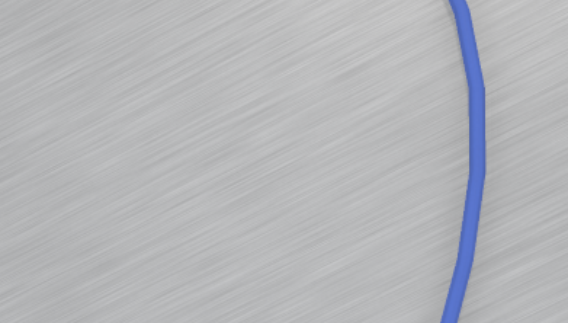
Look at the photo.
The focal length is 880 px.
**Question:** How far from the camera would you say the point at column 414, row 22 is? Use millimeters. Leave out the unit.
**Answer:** 213

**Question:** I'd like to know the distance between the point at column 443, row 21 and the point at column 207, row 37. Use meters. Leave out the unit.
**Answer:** 0.058

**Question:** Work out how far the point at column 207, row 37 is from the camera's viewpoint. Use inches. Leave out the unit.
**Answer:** 8.7

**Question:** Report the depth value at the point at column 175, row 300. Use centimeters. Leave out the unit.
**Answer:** 21.5

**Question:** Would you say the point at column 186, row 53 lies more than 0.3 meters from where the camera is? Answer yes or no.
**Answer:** no

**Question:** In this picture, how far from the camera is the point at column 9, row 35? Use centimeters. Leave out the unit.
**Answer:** 22.8

